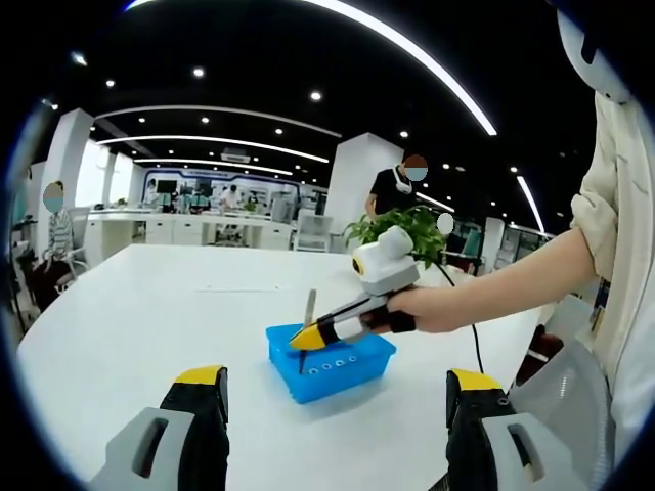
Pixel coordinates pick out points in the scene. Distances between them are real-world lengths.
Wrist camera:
Now find how far the spot at <304, 115> is from the spot at <359, 139>.
108 cm
So how far away from us is the spot at <501, 366> in this picture?
34 cm
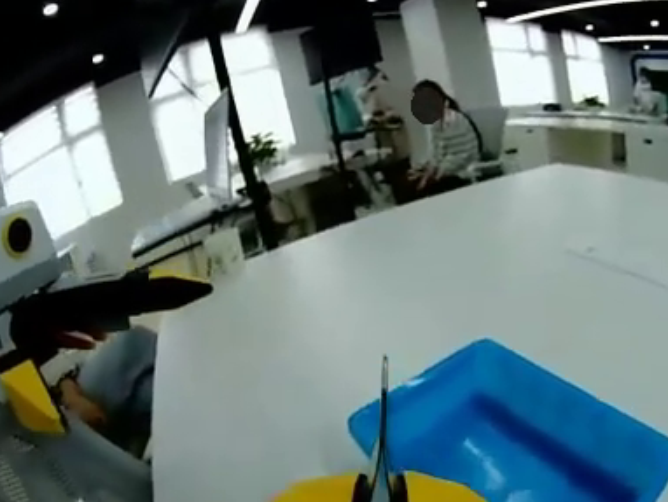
Now find how far the spot at <118, 432> is from the spot at <415, 329>.
75 cm
So how far away from us is the spot at <415, 329> in this picture?
37 cm
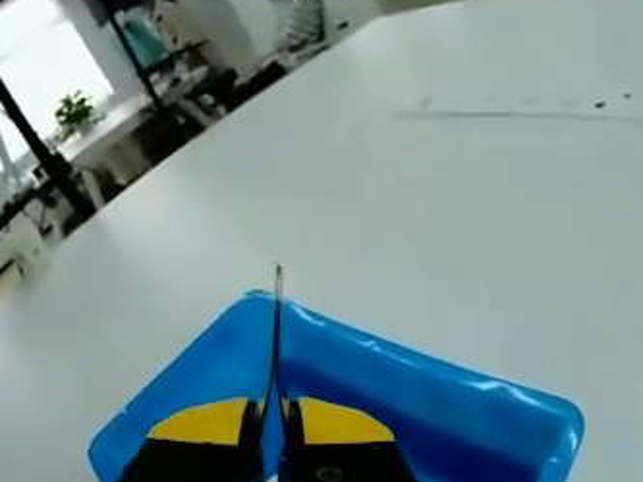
Now find how far the spot at <136, 22> is from the spot at <82, 83>.
251 cm
So how far away from us is the spot at <82, 83> in this picture?
337 cm
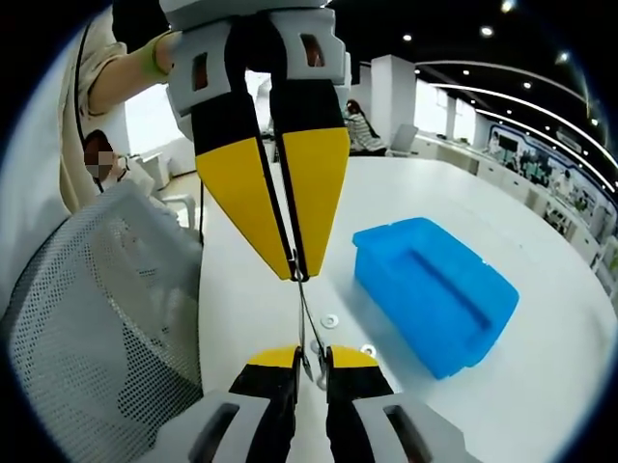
Now find how far the spot at <145, 258> is from the spot at <138, 285>.
3 cm
So how far away from us is the spot at <429, 110> in this picture?
362 cm
